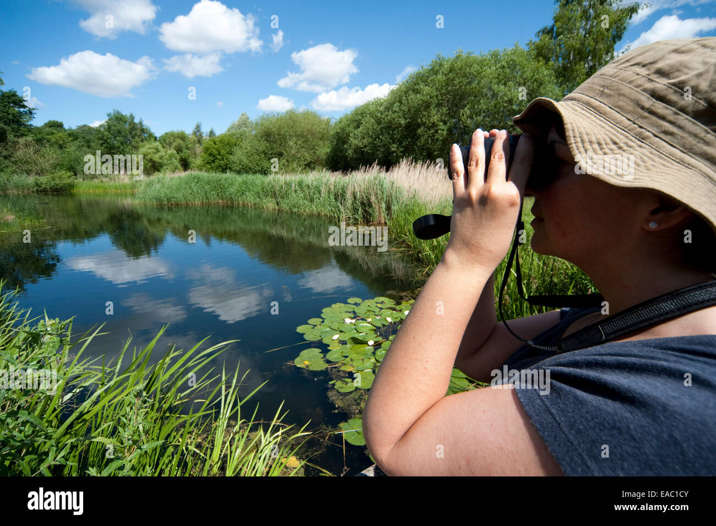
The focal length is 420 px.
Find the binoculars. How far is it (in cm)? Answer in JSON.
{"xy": [534, 180], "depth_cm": 42.9}
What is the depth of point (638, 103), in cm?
34.8
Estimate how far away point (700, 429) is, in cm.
25.8
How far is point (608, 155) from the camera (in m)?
0.356
